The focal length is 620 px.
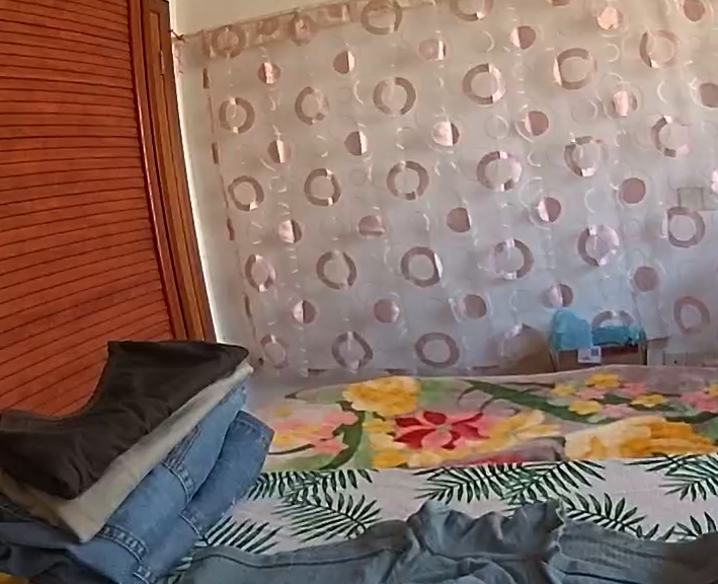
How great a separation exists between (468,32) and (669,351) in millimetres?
1240

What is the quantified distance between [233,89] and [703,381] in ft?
6.265

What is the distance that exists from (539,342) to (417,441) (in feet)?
3.423

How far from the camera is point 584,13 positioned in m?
1.875

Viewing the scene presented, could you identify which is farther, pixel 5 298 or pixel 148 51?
pixel 148 51

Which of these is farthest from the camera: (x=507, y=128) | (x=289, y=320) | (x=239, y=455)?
(x=289, y=320)

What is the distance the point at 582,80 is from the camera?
6.247 ft

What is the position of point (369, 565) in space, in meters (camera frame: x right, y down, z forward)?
(0.003, 0.132, 0.292)

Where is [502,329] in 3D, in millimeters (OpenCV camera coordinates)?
(471, 117, 2079)

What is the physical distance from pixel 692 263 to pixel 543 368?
602 mm

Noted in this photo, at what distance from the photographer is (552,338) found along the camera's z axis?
2002mm

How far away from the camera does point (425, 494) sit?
1.227 ft

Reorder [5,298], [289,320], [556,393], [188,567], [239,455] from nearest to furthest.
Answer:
1. [188,567]
2. [239,455]
3. [5,298]
4. [556,393]
5. [289,320]

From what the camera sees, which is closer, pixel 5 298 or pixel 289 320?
pixel 5 298

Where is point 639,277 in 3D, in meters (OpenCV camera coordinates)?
(0.874, -0.073, 1.896)

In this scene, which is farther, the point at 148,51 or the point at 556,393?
the point at 148,51

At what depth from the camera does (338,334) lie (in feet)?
7.508

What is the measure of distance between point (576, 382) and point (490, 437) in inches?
14.20

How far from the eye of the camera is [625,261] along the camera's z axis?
1.912m

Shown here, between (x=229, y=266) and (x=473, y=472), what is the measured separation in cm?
211.6

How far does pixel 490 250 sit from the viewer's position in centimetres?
206.9

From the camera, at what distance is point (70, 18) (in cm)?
124.6

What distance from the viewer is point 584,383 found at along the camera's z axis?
135.3cm
